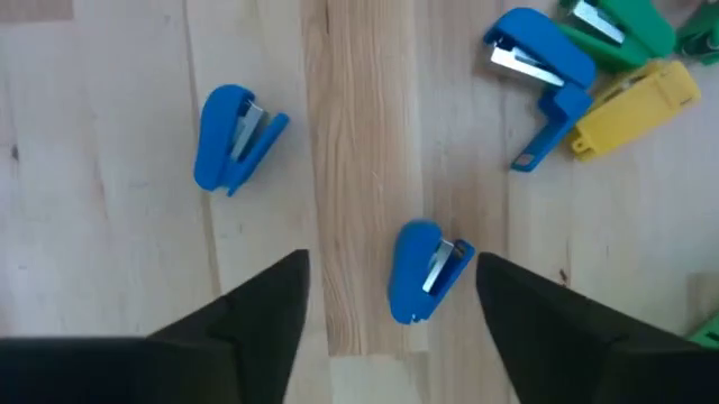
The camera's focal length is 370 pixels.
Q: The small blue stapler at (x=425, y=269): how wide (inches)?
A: 1.0 in
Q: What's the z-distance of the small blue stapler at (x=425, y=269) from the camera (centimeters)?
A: 14.2 cm
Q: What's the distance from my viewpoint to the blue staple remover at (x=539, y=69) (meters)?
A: 0.128 m
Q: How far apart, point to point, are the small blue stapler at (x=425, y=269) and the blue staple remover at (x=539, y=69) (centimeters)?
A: 8.4 cm
